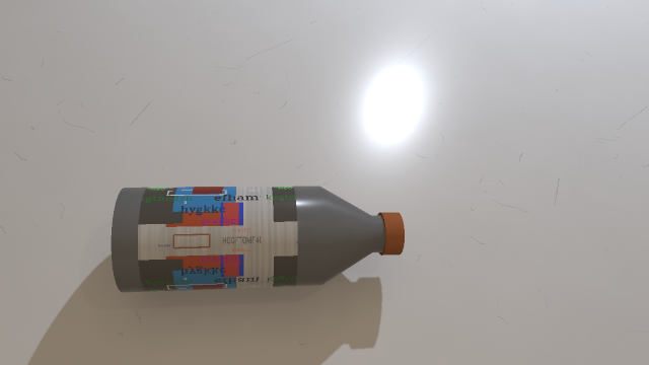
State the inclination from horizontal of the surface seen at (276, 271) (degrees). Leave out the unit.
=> 68
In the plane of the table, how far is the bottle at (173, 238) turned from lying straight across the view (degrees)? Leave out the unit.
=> 5
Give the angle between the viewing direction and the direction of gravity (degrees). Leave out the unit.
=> 35
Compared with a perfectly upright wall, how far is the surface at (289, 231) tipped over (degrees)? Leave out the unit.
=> 67
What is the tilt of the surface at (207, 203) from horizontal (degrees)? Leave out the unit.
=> 12
